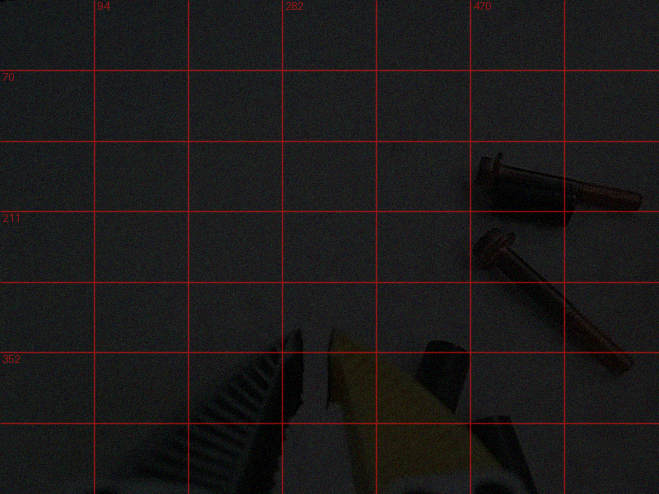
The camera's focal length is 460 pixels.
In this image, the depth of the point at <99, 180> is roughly 27 cm.
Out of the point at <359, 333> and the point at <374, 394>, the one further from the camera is the point at <359, 333>.
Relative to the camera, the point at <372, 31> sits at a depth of 32 cm.
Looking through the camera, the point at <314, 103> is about 29 cm away.
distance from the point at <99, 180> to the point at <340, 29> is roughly 19 cm
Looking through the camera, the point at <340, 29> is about 33 cm away.
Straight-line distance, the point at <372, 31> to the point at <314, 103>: 8 cm.
